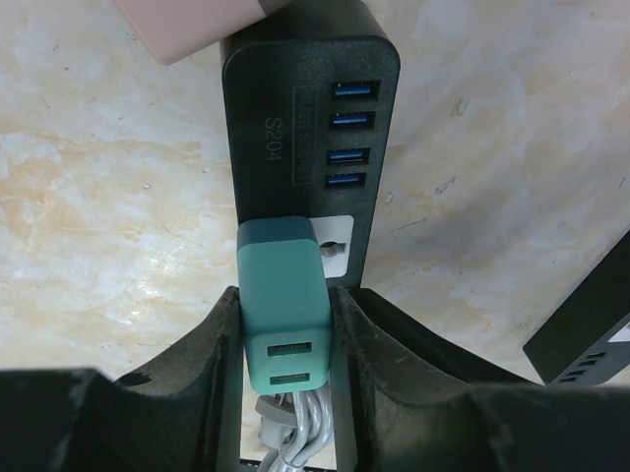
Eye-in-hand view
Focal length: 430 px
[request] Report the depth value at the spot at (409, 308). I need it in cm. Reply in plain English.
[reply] Seen from the camera, the spot at (409, 308) lies at a depth of 25.6 centimetres.
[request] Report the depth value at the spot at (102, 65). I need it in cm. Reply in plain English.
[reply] Seen from the camera, the spot at (102, 65) lies at a depth of 12.9 centimetres.
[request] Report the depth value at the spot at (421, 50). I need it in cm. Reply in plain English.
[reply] Seen from the camera, the spot at (421, 50) lies at a depth of 14.5 centimetres.
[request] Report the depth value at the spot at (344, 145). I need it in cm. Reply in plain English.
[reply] Seen from the camera, the spot at (344, 145) lies at a depth of 13.0 centimetres.
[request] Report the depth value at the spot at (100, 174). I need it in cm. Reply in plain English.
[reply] Seen from the camera, the spot at (100, 174) lies at a depth of 15.6 centimetres.
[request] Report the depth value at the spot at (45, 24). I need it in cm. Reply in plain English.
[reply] Seen from the camera, the spot at (45, 24) lies at a depth of 11.8 centimetres.
